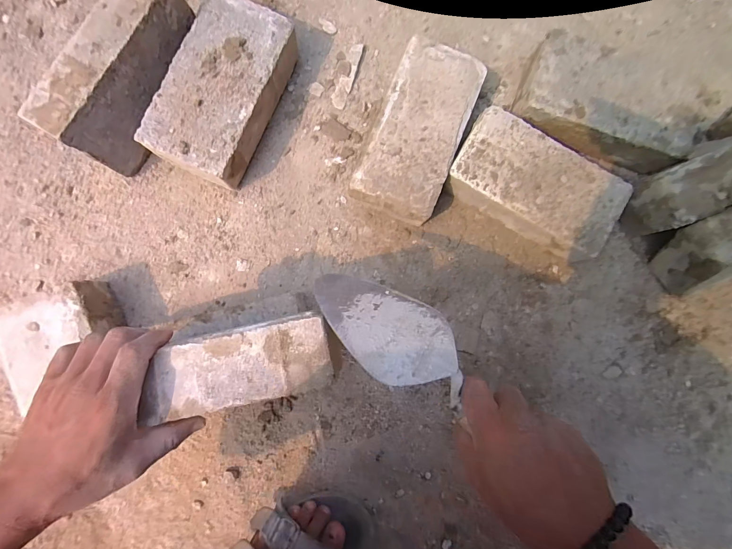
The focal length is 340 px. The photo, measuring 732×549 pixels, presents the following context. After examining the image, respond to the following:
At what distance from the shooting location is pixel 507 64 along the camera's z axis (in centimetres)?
48.6

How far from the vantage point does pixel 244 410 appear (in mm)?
452

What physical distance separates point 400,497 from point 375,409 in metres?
0.112

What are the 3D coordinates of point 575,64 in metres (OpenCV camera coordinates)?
(0.257, -0.257, 0.420)

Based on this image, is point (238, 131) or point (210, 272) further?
point (210, 272)

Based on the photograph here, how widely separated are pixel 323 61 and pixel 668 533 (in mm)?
724

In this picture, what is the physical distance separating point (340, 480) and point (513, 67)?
60.9 cm

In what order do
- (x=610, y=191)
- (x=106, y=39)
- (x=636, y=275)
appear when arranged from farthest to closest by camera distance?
1. (x=636, y=275)
2. (x=610, y=191)
3. (x=106, y=39)

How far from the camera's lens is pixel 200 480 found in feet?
1.447

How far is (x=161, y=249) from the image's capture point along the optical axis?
1.482 ft

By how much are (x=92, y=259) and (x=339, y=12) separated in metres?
0.466

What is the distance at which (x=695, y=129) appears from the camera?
0.478 m

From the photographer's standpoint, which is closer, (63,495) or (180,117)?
(63,495)

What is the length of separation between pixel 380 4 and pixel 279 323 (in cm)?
46.8

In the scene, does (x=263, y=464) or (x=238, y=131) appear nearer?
(x=238, y=131)

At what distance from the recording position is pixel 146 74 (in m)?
0.398

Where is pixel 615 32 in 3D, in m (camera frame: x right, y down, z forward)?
(0.358, -0.346, 0.492)

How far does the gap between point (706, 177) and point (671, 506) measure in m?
0.376

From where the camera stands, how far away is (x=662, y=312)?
1.460 ft

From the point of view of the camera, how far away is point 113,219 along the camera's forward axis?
451mm

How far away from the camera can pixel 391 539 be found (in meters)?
0.430

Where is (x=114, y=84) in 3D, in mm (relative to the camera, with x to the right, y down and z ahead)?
(-271, -204, 370)

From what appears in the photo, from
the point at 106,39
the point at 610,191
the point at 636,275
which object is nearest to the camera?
the point at 106,39
